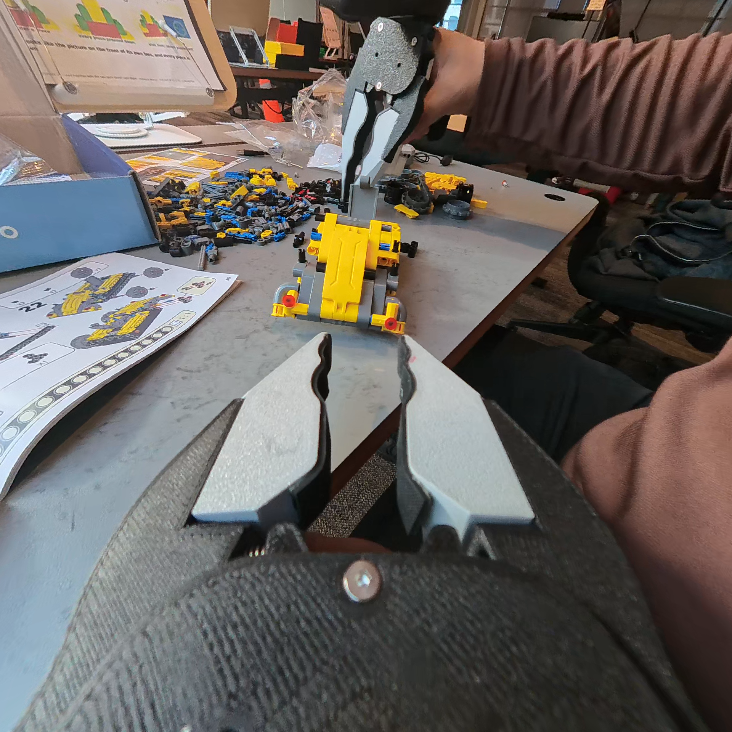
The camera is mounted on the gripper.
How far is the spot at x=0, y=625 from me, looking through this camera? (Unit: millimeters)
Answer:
97mm
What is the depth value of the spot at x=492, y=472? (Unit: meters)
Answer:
0.072m
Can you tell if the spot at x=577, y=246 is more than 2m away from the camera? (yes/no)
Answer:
No
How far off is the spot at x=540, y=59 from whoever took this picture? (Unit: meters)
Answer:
0.294m
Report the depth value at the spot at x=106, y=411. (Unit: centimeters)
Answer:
15.4cm
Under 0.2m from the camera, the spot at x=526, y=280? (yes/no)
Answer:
No
